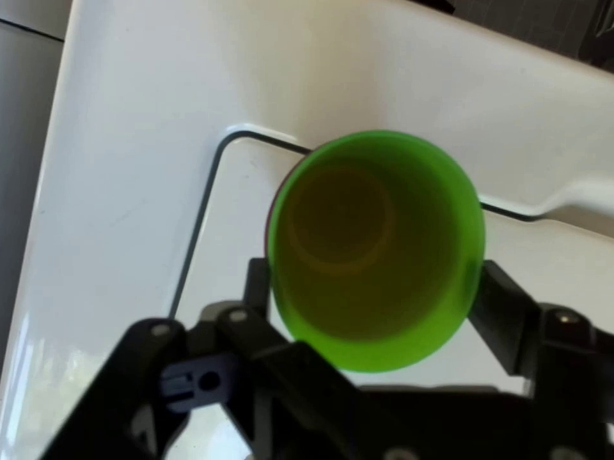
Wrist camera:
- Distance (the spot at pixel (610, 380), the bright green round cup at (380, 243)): 129 mm
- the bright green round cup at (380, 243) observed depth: 238 mm
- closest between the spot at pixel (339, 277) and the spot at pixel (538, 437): The spot at pixel (538, 437)
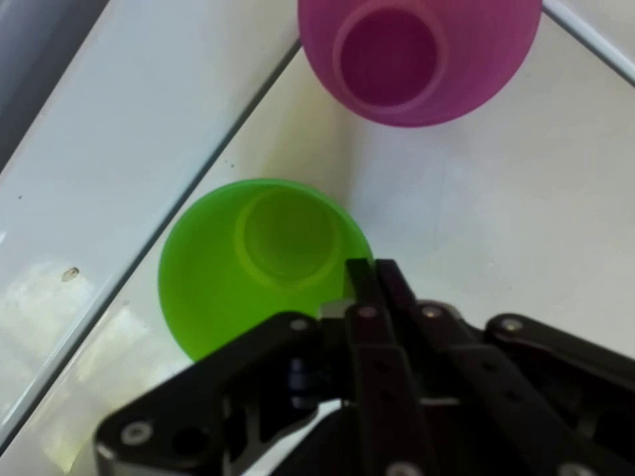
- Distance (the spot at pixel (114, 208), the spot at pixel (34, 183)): 43 mm
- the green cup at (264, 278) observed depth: 247 mm
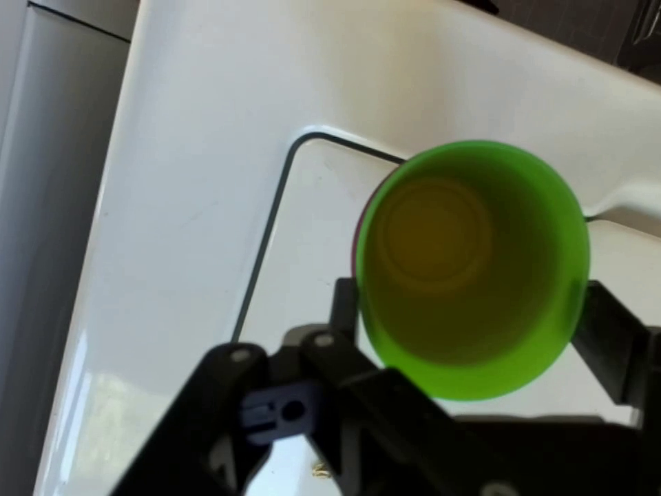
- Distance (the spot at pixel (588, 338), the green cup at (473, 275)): 92 mm
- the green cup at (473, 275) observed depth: 234 mm
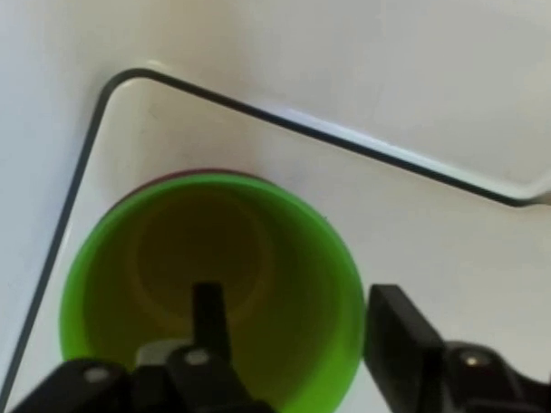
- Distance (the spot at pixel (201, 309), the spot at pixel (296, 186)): 132 mm
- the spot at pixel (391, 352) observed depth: 153 mm
